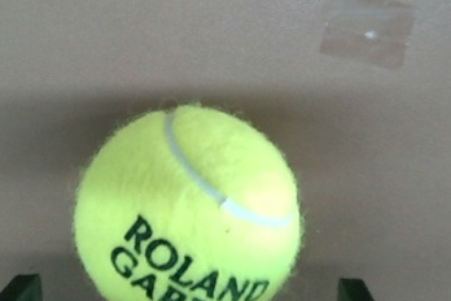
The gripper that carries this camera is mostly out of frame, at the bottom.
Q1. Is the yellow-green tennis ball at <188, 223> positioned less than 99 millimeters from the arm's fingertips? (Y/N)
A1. Y

